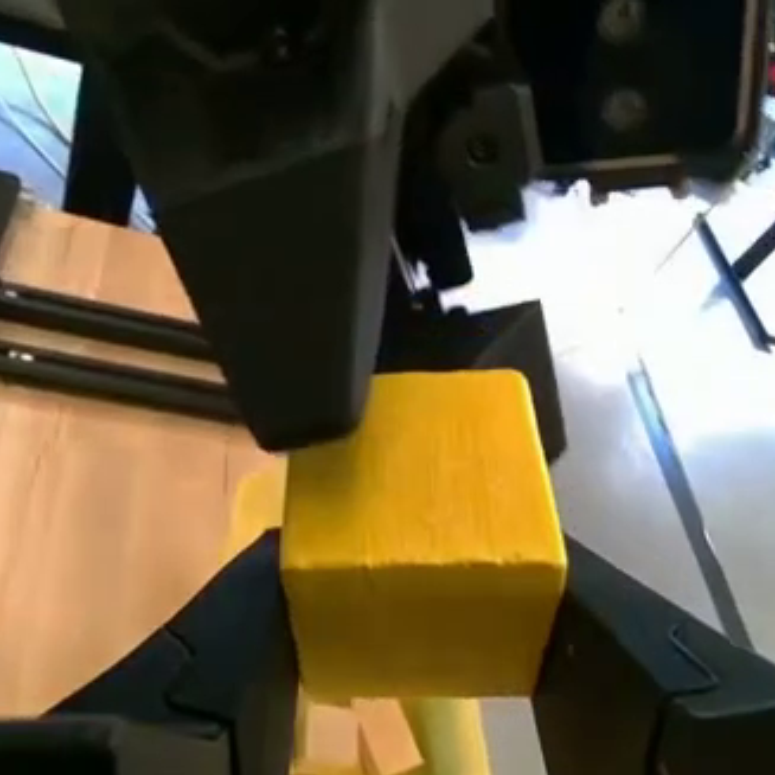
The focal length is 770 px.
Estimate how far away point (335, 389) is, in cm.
9.0
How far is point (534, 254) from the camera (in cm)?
260.8
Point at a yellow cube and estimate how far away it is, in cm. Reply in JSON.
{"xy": [413, 534], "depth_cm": 8.7}
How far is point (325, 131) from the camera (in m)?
0.081
